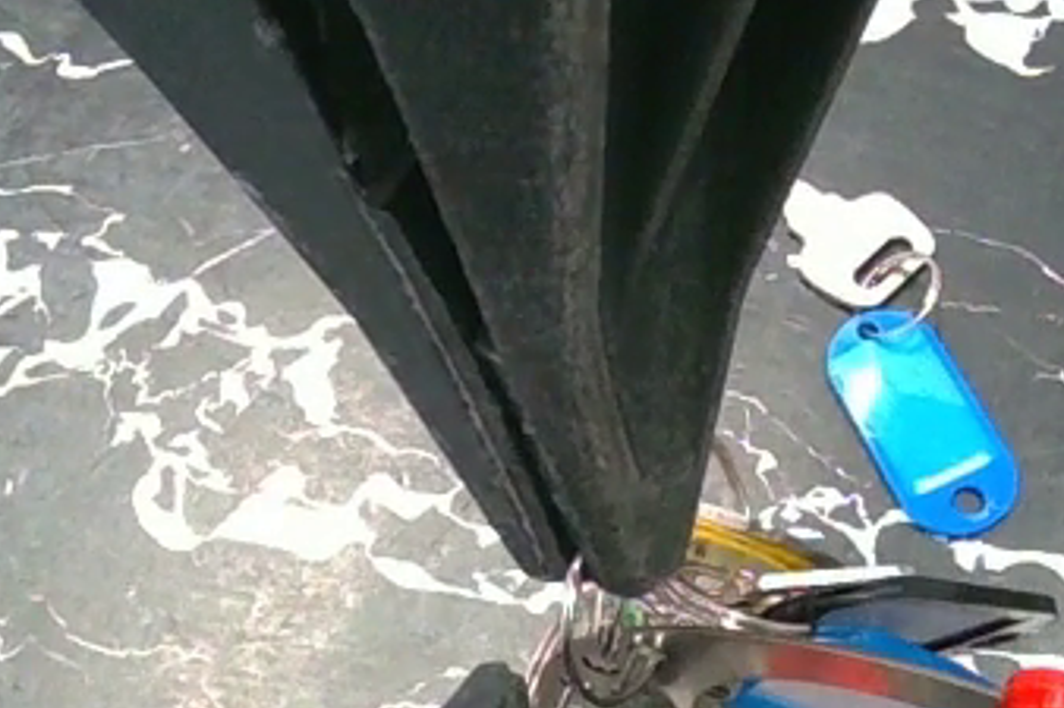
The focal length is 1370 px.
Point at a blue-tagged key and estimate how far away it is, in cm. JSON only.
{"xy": [949, 470], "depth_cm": 24.8}
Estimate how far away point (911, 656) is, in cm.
15.0
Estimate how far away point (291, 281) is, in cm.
28.9
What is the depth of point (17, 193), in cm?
31.0
